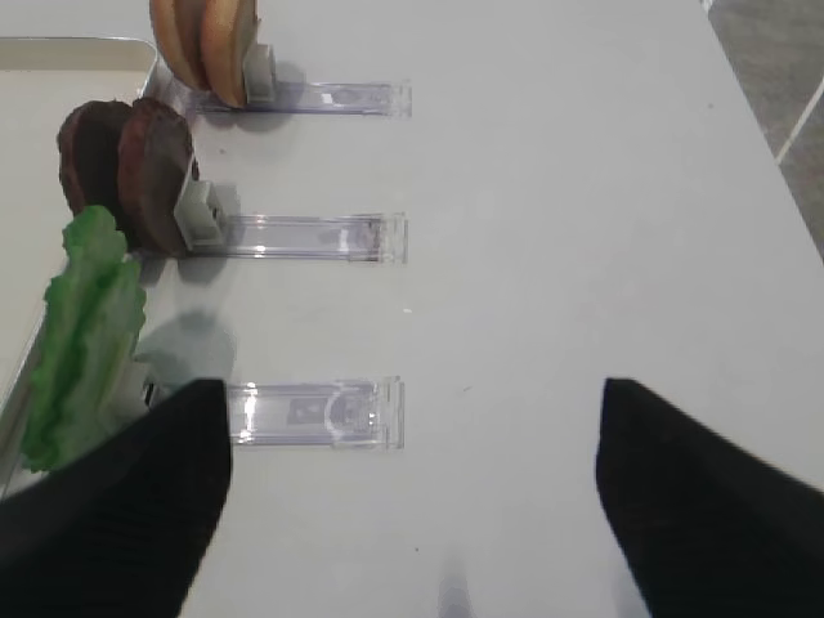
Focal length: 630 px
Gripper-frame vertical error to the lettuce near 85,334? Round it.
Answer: down 4 centimetres
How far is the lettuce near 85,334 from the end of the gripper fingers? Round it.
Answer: 19 centimetres
